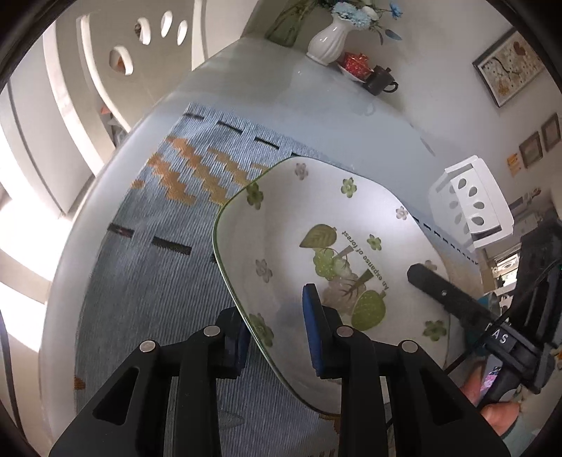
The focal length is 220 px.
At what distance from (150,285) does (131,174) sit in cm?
8.3

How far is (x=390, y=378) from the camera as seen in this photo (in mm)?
61

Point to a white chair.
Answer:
(470, 203)

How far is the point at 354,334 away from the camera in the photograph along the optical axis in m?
0.074

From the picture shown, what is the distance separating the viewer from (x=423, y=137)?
2.137 ft

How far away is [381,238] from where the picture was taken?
0.184m

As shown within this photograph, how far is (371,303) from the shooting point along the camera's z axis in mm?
157

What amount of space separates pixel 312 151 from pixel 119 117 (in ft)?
0.800

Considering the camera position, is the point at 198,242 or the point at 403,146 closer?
the point at 198,242

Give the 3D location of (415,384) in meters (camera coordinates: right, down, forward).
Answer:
(0.043, 0.047, 0.045)

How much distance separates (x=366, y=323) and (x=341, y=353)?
0.093 meters

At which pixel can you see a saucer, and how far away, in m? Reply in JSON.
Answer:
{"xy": [350, 75], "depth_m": 0.494}

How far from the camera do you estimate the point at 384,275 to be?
0.569ft

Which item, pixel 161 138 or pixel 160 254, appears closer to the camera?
pixel 160 254

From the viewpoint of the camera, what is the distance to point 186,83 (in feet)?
0.635

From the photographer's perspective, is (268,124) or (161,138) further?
(268,124)

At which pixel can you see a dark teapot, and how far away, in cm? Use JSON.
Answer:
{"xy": [380, 79], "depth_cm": 49.7}

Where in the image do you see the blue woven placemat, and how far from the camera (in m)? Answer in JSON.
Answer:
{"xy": [147, 281], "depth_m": 0.107}

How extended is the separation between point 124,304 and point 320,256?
0.440 ft

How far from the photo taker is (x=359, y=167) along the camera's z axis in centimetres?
26.0

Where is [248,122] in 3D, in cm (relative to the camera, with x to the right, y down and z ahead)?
(-3.1, -11.7, 20.1)
